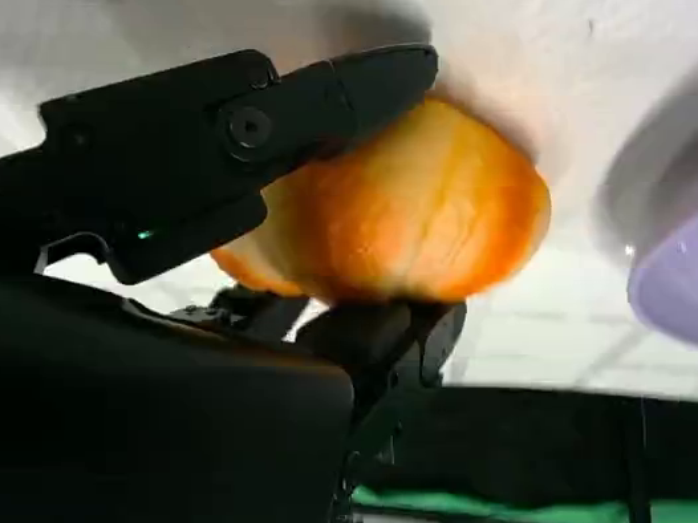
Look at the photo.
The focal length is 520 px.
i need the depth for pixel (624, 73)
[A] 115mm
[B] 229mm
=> A
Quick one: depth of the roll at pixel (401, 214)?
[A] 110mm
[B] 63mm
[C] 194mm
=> A
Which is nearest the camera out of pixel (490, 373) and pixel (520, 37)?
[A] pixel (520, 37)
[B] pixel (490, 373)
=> A
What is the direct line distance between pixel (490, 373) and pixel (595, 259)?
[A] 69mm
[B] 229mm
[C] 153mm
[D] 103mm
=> B
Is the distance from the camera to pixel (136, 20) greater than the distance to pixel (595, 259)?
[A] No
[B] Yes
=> A
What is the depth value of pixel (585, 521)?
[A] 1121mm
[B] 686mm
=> B
